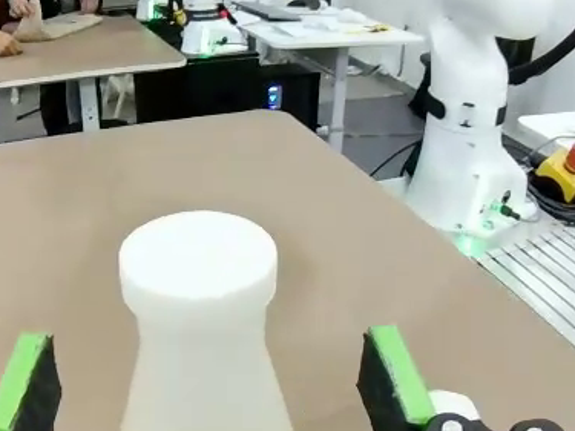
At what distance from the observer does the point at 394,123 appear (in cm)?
348.6

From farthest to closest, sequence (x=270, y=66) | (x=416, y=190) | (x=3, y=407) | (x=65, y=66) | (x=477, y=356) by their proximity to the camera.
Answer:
(x=270, y=66) > (x=65, y=66) > (x=416, y=190) > (x=477, y=356) > (x=3, y=407)

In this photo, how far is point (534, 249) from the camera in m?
0.77

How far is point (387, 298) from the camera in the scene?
17.15 inches

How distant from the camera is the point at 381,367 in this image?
5.42 inches

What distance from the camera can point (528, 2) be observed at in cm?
58.5

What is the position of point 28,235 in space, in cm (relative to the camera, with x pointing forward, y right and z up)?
(49.1, -24.7, -2.1)

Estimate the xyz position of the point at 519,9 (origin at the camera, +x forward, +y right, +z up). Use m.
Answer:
(0.590, 0.281, 0.236)

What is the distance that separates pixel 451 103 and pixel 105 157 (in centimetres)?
45.7

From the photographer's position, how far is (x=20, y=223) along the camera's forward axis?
20.18 inches

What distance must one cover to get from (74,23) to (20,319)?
1.96 m

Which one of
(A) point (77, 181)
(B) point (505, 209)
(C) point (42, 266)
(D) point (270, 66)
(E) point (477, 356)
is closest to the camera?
(E) point (477, 356)

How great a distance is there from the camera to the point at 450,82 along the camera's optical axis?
71.0cm

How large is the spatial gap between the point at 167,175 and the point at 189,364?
1.531ft

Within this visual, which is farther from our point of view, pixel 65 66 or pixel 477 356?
pixel 65 66

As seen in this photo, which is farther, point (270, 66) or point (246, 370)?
point (270, 66)

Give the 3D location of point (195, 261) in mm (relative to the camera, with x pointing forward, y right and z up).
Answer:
(170, -28, -14)

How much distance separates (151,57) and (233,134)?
1.01 meters

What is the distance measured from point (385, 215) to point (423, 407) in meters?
0.44

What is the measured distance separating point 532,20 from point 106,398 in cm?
60.2

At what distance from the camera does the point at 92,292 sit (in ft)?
1.39

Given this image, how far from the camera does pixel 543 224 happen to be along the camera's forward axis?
81.8 centimetres

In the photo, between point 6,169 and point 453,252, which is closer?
point 453,252
